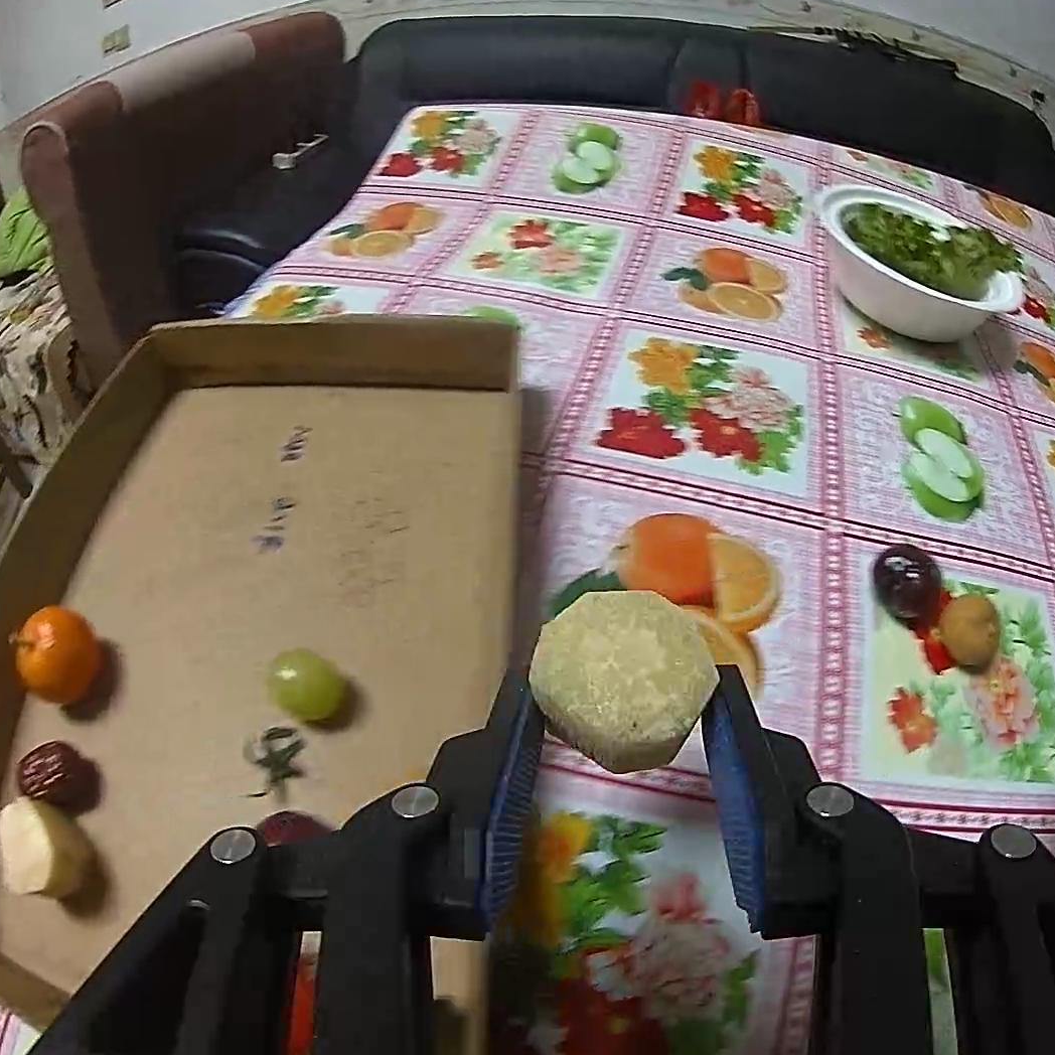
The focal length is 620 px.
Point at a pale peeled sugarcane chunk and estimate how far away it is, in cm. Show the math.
Location: (620, 673)
Opposite edges: (545, 625), (695, 722)
Size in pixels = sqrt((695 - 545)^2 + (722 - 625)^2) = 179 px
True size: about 3.2 cm
Distance = focal length * true size / size in pixels = 620 * 3.2 / 179 = 11.1 cm
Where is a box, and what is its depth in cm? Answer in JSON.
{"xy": [257, 492], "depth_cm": 22.9}
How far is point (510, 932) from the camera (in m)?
0.145
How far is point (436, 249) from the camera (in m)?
0.370
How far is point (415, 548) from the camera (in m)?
0.222
